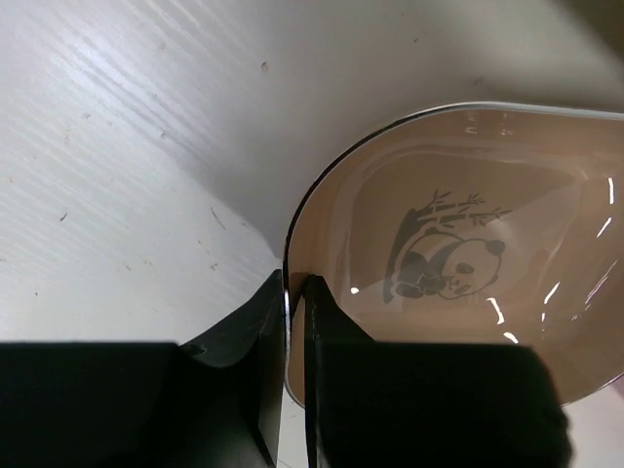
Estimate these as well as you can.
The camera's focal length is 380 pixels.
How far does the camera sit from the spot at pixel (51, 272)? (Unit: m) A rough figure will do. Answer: approximately 0.16m
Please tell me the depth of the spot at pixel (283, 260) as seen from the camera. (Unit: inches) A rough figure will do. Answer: approximately 6in
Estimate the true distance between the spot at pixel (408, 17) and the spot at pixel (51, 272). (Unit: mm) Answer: approximately 162mm
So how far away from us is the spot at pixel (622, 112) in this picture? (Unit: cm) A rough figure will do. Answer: approximately 12cm
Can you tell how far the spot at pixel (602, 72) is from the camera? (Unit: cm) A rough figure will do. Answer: approximately 12cm
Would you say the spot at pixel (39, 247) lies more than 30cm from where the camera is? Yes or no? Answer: no
